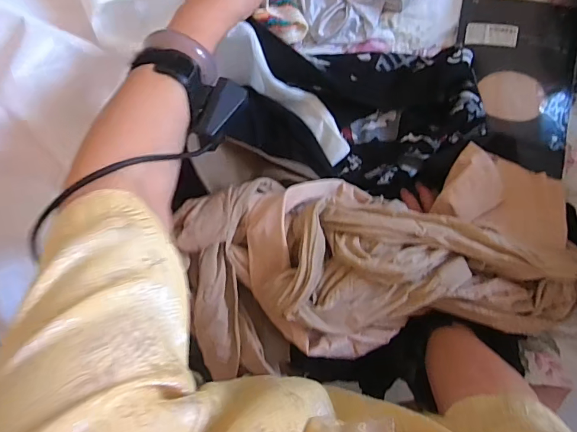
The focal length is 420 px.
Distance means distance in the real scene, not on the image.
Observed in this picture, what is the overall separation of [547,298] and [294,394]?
33.2 cm

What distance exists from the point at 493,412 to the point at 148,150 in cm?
35.7

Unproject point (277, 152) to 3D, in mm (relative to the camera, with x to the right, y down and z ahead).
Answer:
(-11, -81, 541)

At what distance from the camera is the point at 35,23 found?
0.468 metres

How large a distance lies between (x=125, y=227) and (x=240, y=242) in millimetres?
194

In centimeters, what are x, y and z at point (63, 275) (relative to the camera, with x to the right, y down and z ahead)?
(-13.1, 3.5, 26.3)

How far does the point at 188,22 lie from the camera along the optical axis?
1.390 feet

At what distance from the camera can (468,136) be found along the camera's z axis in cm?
53.6

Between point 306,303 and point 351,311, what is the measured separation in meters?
0.051

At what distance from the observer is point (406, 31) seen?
1.930 ft

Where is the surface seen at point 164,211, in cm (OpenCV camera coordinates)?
(-10.3, -0.3, 37.1)

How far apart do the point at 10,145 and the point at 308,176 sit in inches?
12.10

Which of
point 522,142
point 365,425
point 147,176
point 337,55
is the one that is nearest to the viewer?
point 365,425

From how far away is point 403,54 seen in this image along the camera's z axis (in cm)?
57.9

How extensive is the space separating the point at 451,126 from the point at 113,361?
46.9 cm

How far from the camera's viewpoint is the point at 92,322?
0.236m

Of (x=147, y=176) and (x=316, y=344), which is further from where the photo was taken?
(x=316, y=344)

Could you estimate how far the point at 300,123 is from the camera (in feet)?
1.875

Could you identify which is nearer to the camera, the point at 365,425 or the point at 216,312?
the point at 365,425

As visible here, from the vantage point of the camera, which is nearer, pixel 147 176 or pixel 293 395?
pixel 293 395

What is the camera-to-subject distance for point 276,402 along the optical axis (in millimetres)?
284

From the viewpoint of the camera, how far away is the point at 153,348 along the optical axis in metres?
0.252

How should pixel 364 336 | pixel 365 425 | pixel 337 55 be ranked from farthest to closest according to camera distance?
1. pixel 337 55
2. pixel 364 336
3. pixel 365 425
